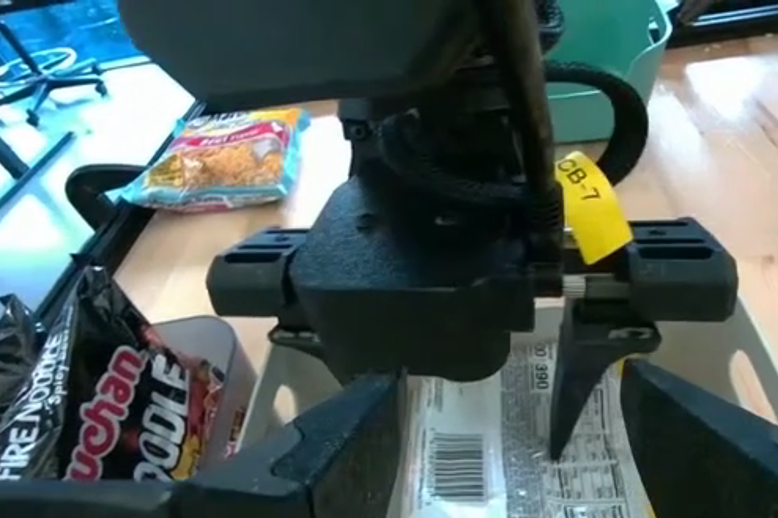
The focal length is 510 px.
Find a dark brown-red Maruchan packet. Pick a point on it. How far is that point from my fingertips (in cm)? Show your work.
Where the fingertips would meet: pixel (511, 378), depth ≈ 11.0 cm
Dark brown-red Maruchan packet: pixel (111, 411), depth ≈ 18.0 cm
Ahead = object depth - fingertip depth = 18.0 - 11.0 = 7.0 cm
Right of the fingertips ≈ -13.6 cm
Down from the fingertips ≈ 2.5 cm
Straight-line distance = √(ahead² + right² + down²) = √(7.0² + (-13.6)² + 2.5²) = 15.5 cm
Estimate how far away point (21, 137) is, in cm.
276.1
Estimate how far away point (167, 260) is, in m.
0.403
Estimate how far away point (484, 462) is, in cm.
24.4
